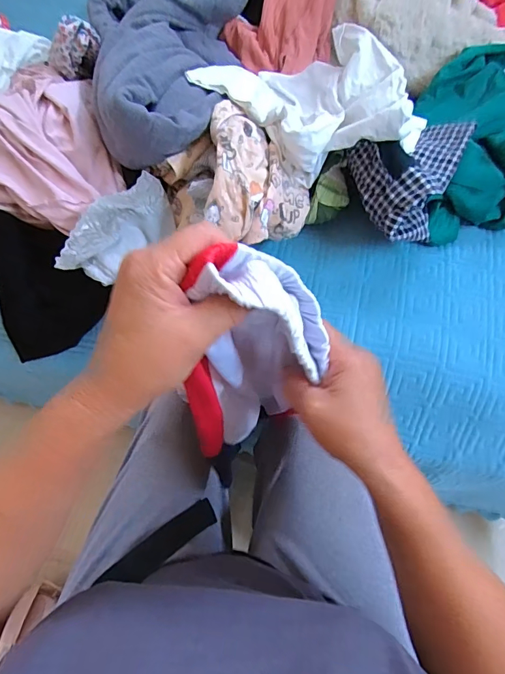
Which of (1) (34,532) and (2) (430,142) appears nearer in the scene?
(1) (34,532)

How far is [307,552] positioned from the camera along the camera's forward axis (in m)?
0.457

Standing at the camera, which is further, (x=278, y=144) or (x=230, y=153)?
(x=278, y=144)

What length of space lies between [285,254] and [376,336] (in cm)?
19.9

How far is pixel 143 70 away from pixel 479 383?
2.162 ft

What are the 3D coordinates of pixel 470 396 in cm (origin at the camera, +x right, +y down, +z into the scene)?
(31.5, 8.6, 60.8)

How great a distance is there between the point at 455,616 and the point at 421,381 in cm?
36.8

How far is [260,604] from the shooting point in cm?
30.1

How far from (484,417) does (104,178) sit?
67.8 cm

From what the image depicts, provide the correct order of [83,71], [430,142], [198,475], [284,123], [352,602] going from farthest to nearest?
[83,71]
[430,142]
[284,123]
[198,475]
[352,602]

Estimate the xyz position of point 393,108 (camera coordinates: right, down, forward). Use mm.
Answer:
(184, -297, 547)

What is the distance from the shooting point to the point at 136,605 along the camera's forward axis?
0.284 metres

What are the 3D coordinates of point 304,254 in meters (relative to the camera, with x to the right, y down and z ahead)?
(0.086, -0.136, 0.695)

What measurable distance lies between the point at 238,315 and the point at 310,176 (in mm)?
478

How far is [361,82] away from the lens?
1.983ft

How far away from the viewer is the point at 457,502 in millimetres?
886

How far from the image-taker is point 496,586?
286mm

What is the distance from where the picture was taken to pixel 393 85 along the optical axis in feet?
1.876

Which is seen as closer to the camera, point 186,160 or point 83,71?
point 186,160

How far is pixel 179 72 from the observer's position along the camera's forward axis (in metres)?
0.634

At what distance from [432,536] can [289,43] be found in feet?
2.837

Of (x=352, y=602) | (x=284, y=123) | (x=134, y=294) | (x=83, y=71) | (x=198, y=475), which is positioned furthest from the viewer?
(x=83, y=71)

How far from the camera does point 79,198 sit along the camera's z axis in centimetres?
62.5
